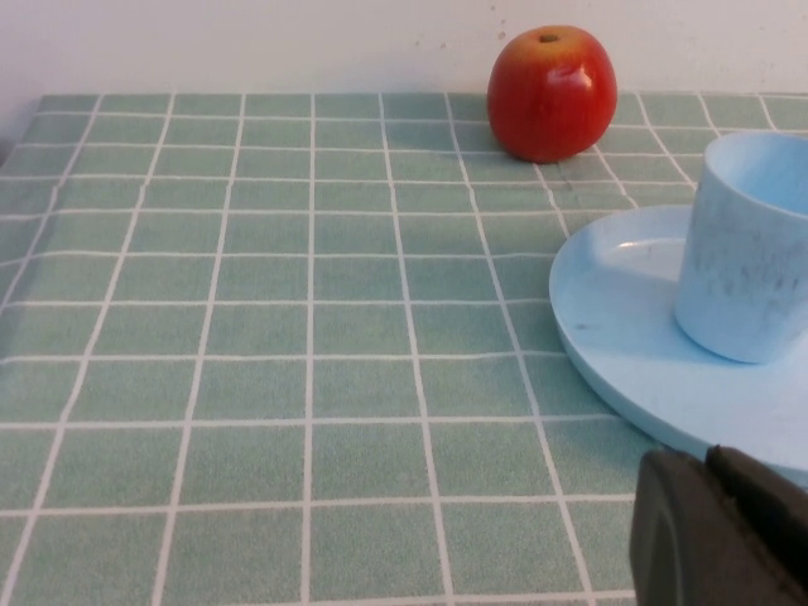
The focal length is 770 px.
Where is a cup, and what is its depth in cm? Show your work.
Position in the image: (741, 296)
Endpoints: (741, 133), (741, 361)
Size in pixels = 361 - 133 = 228 px
True size: about 10.5 cm
Distance = focal length * true size / size in pixels = 770 * 10.5 / 228 = 35.5 cm
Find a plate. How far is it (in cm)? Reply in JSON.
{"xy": [695, 398], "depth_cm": 34.5}
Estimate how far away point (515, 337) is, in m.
0.373
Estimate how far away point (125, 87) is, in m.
0.578
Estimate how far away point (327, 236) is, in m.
0.437
